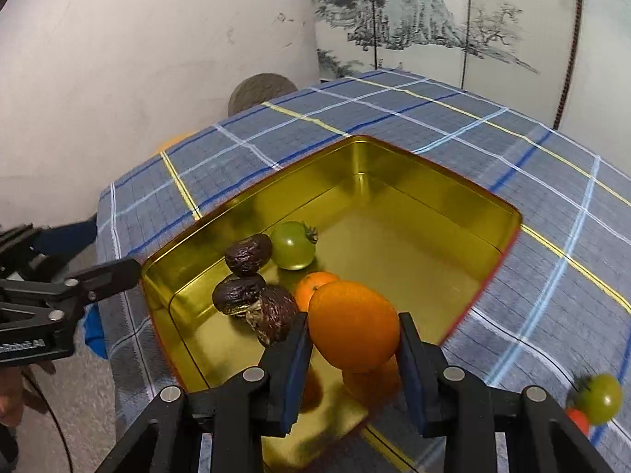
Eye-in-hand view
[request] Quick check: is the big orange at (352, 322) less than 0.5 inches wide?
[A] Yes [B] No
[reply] [B]
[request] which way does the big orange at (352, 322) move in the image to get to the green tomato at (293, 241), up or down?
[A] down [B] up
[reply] [B]
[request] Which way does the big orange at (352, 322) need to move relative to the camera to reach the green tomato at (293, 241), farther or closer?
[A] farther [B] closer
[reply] [A]
